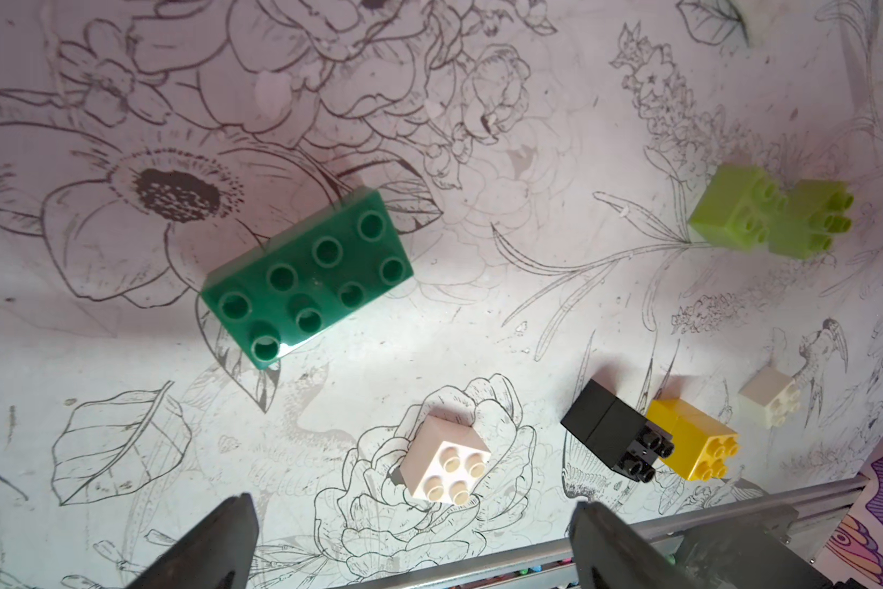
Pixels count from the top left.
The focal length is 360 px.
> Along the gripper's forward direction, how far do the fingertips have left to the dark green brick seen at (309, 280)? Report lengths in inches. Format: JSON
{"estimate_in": 1.9}
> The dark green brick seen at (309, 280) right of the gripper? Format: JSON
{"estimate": false}
